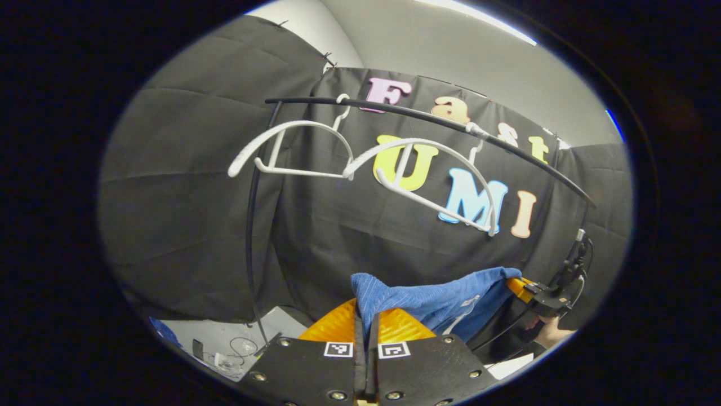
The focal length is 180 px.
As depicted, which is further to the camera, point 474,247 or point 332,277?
point 332,277

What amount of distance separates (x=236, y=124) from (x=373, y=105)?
2.382ft

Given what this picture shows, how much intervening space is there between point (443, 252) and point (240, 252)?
1129mm

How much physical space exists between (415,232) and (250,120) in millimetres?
1058

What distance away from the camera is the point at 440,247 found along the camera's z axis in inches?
33.28

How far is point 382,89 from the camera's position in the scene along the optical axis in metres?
0.914

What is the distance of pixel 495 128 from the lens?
2.558 ft

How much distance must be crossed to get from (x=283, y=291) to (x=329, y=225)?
31.44 inches

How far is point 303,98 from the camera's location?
0.324 metres

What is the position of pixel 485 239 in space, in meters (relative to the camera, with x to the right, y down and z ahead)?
(0.675, 0.213, 0.788)

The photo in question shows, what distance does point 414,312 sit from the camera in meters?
0.132

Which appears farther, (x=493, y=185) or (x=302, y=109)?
(x=302, y=109)

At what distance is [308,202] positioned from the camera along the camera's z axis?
3.290 feet

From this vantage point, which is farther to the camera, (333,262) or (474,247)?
(333,262)

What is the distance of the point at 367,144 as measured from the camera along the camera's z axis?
3.205 feet

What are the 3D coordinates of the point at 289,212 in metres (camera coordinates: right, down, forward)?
(-0.430, 0.049, 1.036)

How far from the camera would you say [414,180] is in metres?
0.926
